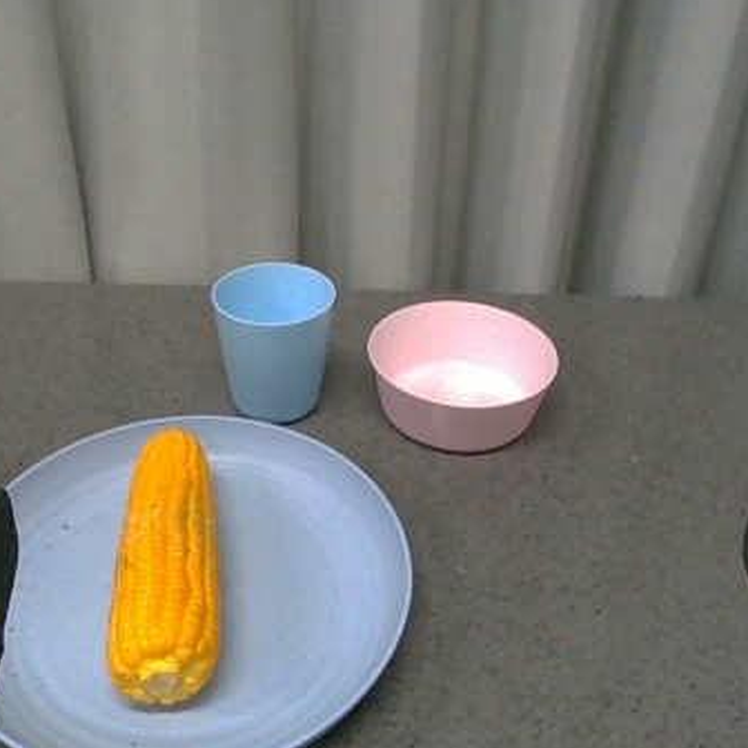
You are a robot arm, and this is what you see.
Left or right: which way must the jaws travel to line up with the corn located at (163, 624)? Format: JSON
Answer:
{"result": "left"}
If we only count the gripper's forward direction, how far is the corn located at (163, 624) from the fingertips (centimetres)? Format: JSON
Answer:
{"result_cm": 18.3}
